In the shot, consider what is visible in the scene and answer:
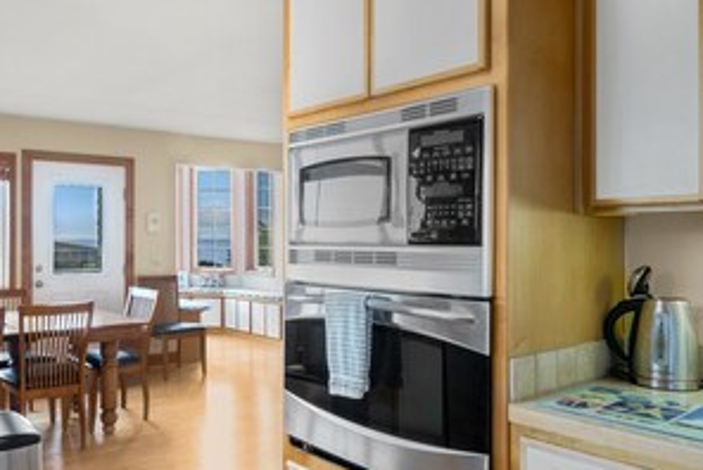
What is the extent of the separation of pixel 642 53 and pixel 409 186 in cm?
70

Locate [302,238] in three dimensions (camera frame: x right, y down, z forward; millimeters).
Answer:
(-185, 12, 2082)

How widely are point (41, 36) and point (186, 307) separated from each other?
157 inches

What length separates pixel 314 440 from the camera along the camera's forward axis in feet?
6.75

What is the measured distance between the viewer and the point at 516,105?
1693 mm

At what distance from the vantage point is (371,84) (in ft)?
6.32

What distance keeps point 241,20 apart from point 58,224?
3.36 metres

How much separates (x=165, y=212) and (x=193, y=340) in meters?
1.41

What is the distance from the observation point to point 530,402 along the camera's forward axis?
1.70 metres

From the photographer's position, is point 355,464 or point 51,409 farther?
point 51,409

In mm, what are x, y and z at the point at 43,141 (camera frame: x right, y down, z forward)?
(-2982, -913, 5397)

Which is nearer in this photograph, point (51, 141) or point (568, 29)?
point (568, 29)

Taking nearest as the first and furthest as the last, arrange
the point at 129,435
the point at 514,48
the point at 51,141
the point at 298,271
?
1. the point at 514,48
2. the point at 298,271
3. the point at 129,435
4. the point at 51,141

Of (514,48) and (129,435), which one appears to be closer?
(514,48)

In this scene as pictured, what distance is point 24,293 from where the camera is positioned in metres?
4.90

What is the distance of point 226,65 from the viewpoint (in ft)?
13.4

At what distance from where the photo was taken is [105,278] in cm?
580

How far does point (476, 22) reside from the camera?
5.58ft

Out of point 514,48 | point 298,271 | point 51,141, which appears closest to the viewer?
point 514,48

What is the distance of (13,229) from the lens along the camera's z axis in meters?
5.20

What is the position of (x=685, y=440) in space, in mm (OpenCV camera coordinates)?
(678, 437, 1471)

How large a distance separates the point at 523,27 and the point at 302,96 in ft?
2.46

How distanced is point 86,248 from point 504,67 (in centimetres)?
512
